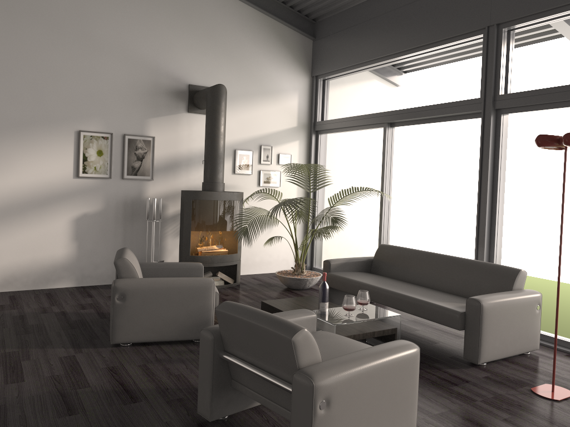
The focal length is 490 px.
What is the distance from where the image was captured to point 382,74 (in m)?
8.51

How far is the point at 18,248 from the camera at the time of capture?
574 centimetres

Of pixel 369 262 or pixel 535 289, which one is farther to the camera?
pixel 535 289

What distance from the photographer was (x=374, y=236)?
8.59 meters

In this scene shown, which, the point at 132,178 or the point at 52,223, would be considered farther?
the point at 132,178

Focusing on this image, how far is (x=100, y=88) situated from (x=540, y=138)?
4.99m

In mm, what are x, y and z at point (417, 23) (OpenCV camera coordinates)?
(1579, -2034, 5866)

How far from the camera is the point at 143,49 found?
639 cm

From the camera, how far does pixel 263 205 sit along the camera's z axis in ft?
24.3

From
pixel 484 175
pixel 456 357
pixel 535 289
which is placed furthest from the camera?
pixel 535 289

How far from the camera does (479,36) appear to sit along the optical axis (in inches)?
206

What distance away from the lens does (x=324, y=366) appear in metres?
2.28

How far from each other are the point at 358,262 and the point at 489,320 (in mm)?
1981

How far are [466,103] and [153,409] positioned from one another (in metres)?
4.26

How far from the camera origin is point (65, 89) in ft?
19.5

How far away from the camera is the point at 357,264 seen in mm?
5675

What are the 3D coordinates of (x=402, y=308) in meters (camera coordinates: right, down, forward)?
(1.05, 1.03, 4.44)

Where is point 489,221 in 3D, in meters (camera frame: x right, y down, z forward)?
(2.09, 0.28, 5.05)

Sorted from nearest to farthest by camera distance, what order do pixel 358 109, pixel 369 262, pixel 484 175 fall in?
pixel 484 175 < pixel 369 262 < pixel 358 109

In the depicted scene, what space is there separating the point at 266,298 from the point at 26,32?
4.16m

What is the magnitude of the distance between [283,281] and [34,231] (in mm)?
3062

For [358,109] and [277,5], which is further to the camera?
[358,109]

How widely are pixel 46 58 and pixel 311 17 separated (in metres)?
3.82
